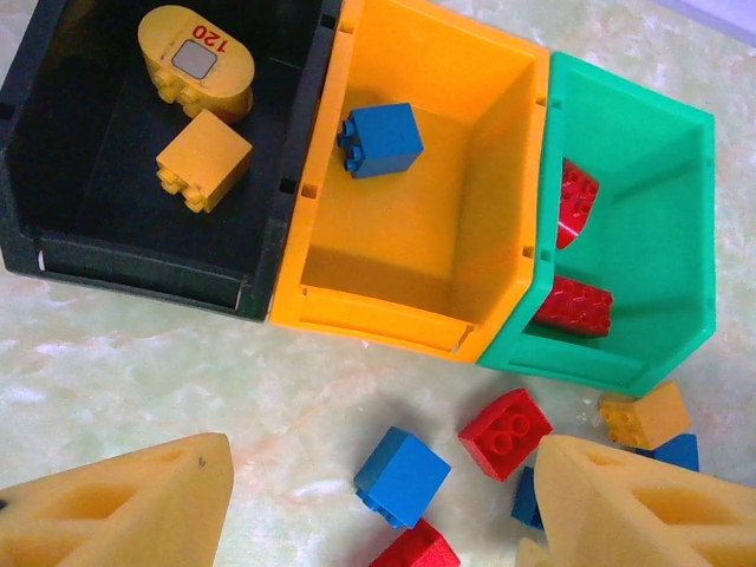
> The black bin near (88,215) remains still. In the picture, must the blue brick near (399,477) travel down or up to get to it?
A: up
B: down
A
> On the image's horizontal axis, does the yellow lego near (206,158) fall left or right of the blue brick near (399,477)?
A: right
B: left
B
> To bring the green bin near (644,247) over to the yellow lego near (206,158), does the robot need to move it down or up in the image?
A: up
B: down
A
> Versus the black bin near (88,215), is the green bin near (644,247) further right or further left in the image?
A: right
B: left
A
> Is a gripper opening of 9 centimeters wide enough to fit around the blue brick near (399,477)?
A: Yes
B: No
A
